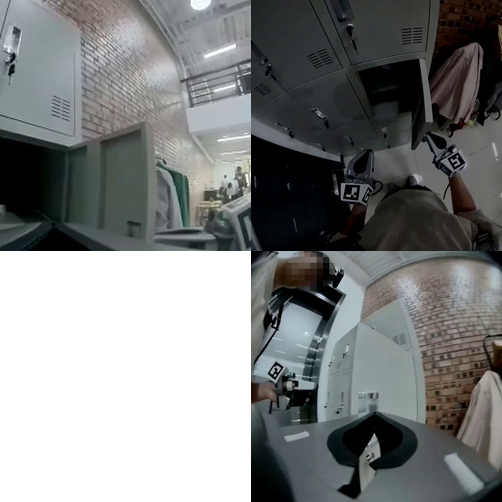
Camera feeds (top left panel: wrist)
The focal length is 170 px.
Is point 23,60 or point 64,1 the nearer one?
point 23,60

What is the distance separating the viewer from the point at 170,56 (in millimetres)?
3751

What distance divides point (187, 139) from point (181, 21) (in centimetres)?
247.3

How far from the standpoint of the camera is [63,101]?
46.7 centimetres

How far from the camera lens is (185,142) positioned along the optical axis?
11.884 ft

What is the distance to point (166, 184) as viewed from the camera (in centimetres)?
108.3

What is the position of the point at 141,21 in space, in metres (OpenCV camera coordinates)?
(0.369, -1.624, 2.795)

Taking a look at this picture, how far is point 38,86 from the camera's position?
1.316 feet

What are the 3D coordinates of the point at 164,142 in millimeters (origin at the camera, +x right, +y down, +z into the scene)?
(538, 229, 2587)

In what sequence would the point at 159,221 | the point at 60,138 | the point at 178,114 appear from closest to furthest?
the point at 60,138 → the point at 159,221 → the point at 178,114

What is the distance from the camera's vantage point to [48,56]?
0.452 metres

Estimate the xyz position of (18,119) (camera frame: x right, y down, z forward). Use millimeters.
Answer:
(-225, -16, 332)

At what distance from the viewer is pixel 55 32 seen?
0.502 metres

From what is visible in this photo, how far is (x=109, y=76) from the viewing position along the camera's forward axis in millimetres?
1606

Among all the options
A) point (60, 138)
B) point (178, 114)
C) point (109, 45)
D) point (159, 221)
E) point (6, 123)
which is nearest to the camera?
point (6, 123)

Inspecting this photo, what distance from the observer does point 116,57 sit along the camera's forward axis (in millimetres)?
1791

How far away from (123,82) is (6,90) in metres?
1.550

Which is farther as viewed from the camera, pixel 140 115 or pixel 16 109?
pixel 140 115

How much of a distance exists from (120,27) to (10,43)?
1.974m

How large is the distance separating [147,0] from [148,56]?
1.539 m

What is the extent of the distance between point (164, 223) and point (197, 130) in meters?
3.602

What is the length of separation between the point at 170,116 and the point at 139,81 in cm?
104.4

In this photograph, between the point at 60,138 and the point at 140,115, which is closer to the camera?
the point at 60,138
